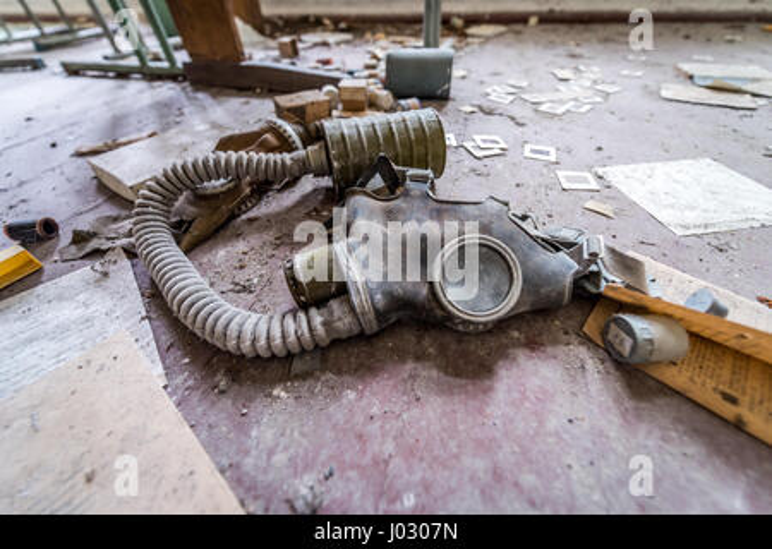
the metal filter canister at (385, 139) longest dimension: 135 mm.
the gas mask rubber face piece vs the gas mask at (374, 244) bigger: The gas mask.
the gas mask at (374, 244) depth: 357 mm.
